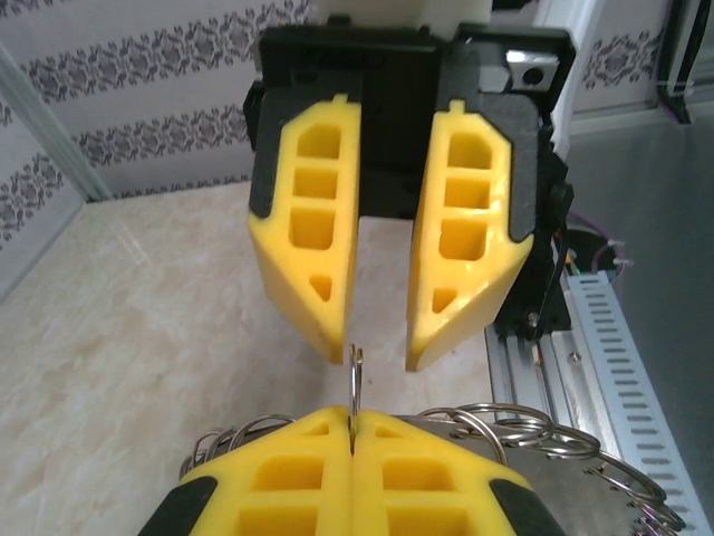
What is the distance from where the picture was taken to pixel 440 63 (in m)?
0.122

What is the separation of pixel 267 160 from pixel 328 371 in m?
0.365

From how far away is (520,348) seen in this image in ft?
1.382

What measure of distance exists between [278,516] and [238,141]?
0.800m

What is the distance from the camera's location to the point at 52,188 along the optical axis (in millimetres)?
821

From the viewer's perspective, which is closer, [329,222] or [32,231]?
[329,222]

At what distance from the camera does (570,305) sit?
0.440m

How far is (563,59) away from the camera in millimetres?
127

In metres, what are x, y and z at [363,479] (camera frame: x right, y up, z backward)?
(0.002, -0.031, -0.065)

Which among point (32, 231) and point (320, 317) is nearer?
point (320, 317)

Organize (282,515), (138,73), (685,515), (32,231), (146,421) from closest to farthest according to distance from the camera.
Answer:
1. (282,515)
2. (685,515)
3. (146,421)
4. (138,73)
5. (32,231)

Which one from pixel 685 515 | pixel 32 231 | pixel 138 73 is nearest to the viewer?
pixel 685 515

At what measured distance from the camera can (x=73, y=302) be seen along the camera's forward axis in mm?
631

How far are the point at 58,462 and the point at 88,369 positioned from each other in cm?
11.6

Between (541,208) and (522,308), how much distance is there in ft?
0.349

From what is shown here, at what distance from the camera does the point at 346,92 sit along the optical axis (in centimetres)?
11.8

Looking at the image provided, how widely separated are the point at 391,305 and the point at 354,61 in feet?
1.261

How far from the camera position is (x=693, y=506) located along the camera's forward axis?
30.4cm

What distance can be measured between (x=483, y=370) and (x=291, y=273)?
0.356 meters

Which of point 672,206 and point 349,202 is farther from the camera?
point 672,206

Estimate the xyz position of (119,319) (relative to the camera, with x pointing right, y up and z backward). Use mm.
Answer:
(-306, -64, -581)

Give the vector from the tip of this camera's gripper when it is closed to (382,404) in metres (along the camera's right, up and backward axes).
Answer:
(0.030, -0.090, -0.317)

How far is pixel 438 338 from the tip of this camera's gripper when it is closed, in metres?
0.027

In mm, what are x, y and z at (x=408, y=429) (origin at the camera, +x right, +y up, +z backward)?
(11, -29, -81)

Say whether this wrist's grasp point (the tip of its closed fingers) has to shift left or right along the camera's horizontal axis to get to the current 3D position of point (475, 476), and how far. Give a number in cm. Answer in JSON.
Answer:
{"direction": "right", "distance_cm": 1.8}

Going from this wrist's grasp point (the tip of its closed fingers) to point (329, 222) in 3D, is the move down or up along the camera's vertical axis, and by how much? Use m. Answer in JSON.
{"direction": "up", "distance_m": 0.046}

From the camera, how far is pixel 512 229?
0.101 metres
